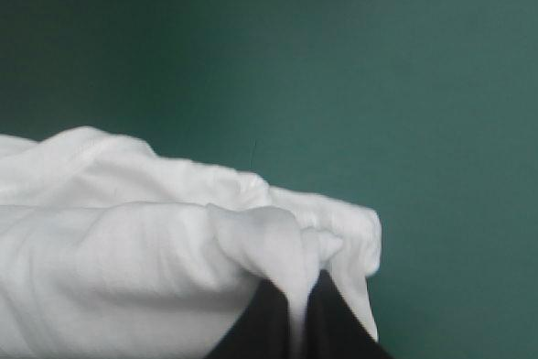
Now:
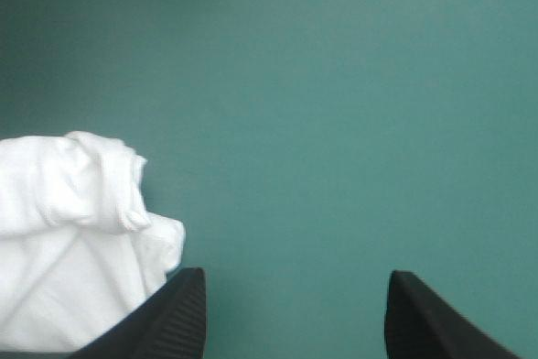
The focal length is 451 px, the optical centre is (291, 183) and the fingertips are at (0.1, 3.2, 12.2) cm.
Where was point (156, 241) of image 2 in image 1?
[353, 237]
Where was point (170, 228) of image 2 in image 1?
[366, 220]
